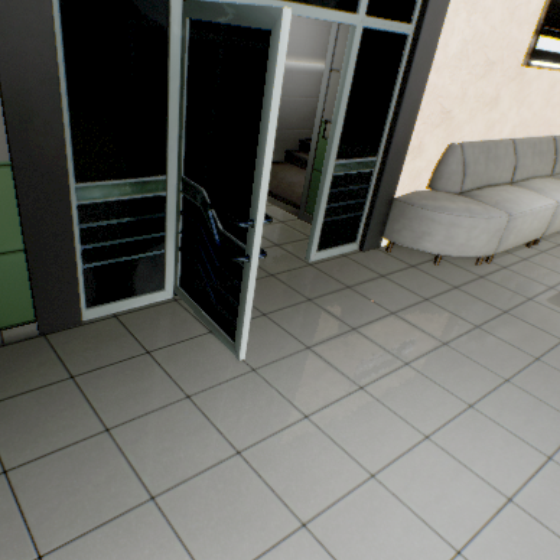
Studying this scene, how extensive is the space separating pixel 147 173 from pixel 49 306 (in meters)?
1.09

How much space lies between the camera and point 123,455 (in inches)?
87.3

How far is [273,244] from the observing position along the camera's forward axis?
4879 millimetres

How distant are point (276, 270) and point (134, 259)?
1459 mm

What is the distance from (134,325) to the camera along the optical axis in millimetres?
3226

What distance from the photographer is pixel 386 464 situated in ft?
8.03

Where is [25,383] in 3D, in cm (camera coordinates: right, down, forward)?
(-148, 60, 255)

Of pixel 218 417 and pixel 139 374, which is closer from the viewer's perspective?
pixel 218 417

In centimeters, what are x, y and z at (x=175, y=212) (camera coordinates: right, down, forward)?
(-76, -47, 333)

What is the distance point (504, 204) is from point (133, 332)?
4104 millimetres

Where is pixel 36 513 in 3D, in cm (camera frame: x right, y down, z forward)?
(-106, 102, 187)

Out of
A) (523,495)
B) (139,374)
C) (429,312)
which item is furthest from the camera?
(429,312)

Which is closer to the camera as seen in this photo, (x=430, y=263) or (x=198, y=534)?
(x=198, y=534)

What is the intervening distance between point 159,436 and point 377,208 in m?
3.35

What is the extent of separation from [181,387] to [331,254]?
2526mm

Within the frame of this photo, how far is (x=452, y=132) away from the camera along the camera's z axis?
17.1ft

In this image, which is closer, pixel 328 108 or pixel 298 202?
pixel 328 108

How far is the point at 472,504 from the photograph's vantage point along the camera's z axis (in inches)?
90.6

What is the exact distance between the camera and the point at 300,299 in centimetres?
392

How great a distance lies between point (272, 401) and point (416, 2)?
3491 millimetres

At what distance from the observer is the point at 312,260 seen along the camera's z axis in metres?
4.64

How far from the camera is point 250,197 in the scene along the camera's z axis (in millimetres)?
2628

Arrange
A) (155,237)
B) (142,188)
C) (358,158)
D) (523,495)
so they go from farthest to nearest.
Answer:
(358,158) > (155,237) > (142,188) > (523,495)
